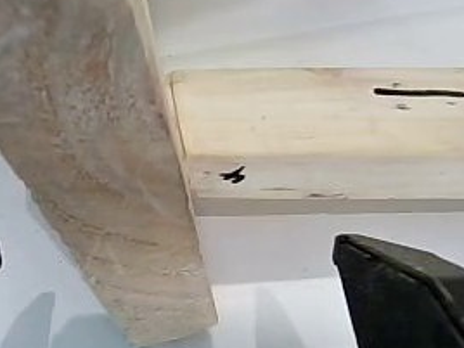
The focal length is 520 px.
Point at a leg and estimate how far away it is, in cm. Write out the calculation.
Pixel: (412, 135)
Edges: (429, 70), (432, 207)
Span in pixels = √((432 - 429)² + (207 - 70)²) = 137 px
True span ≈ 3.7 cm
Distance from the camera = focal length × true span / span in pixels = 520 × 3.7 / 137 = 14.0 cm
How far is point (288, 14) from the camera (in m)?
0.213
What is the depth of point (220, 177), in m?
0.139
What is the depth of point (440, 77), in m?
0.143
